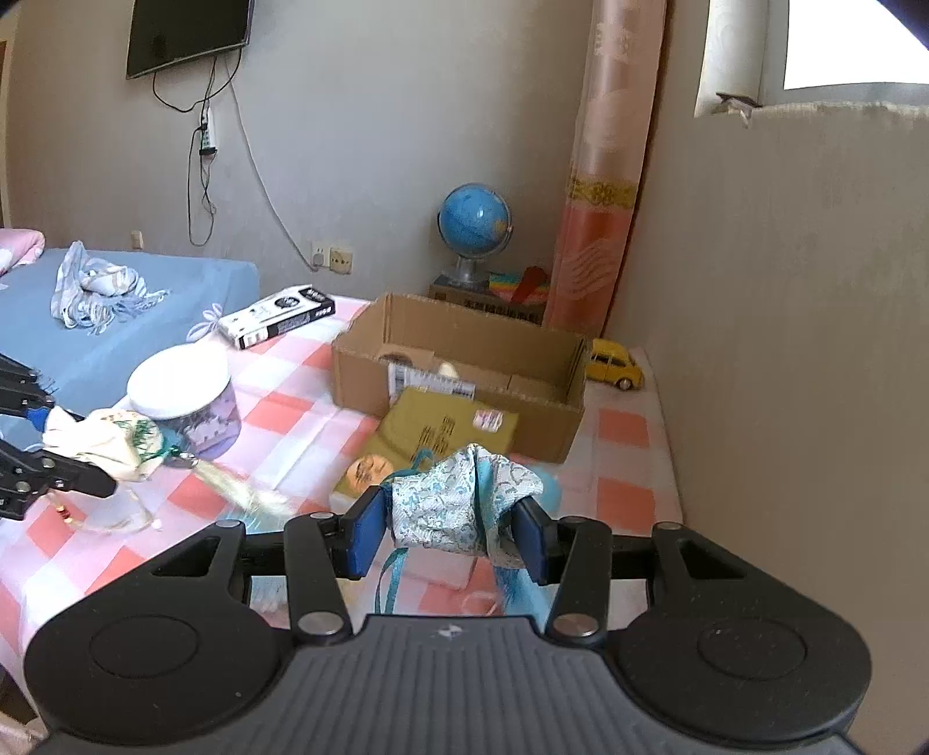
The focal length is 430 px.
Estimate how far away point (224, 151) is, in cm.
129.0
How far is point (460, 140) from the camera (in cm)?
115.3
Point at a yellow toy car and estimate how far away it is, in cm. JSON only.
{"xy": [611, 363], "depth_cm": 48.8}
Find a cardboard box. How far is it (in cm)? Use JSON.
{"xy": [521, 368], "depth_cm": 47.4}
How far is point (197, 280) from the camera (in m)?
0.839
